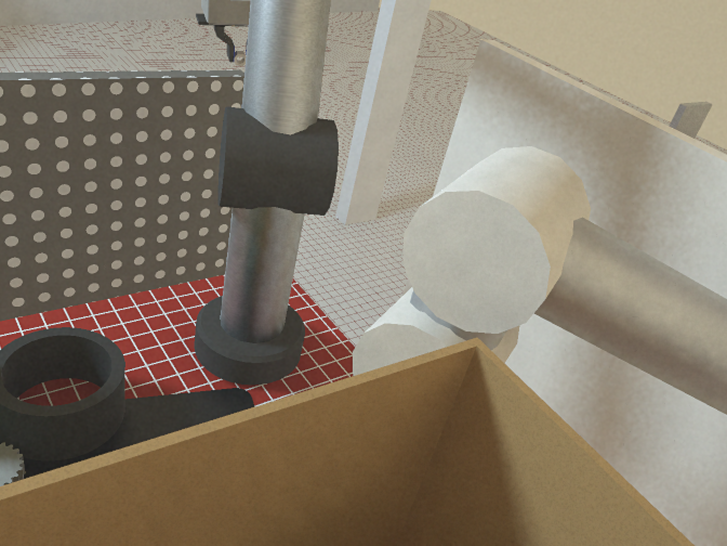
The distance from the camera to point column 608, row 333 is 39 cm.
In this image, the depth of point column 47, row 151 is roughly 67 cm.
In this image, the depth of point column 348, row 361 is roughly 64 cm.
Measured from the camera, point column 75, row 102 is 65 cm away.
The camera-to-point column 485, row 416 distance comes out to 34 cm.
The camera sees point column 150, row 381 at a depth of 56 cm.
